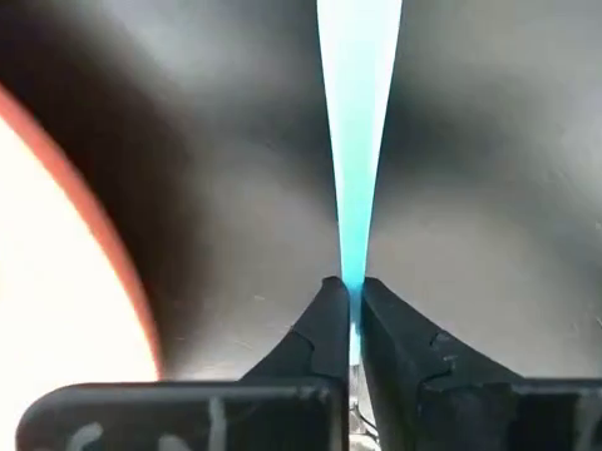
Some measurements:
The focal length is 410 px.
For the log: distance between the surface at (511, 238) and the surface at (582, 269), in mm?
30 mm.
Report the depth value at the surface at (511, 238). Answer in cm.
13.2 cm.
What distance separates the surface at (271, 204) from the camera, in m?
0.131 m.
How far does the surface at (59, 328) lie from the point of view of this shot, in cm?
14.3 cm.
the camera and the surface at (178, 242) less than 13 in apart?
Yes.
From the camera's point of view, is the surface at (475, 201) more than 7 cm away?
Yes.
